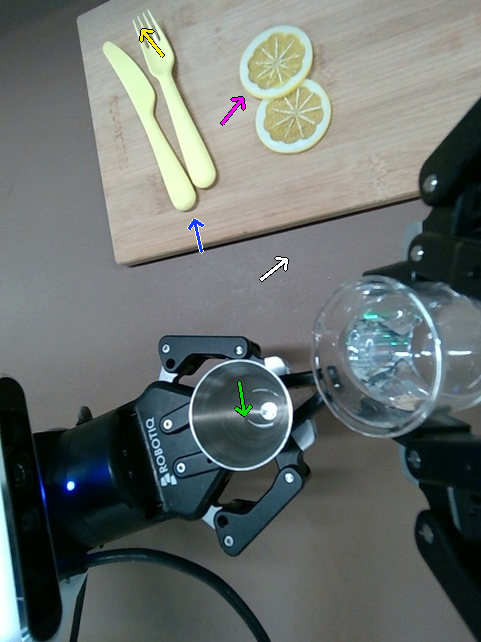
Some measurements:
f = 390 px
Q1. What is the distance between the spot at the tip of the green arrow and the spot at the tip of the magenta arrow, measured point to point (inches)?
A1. That's roughly 10.1 inches.

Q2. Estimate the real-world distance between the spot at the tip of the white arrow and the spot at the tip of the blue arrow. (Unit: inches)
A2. roughly 3.3 inches

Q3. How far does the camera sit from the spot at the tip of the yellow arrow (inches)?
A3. Its depth is about 13.3 inches.

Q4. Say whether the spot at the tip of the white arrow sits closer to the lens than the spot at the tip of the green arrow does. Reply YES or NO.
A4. NO

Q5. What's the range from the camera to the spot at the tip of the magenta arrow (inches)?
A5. About 12.4 inches.

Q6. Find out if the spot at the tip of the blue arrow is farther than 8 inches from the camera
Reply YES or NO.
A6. YES

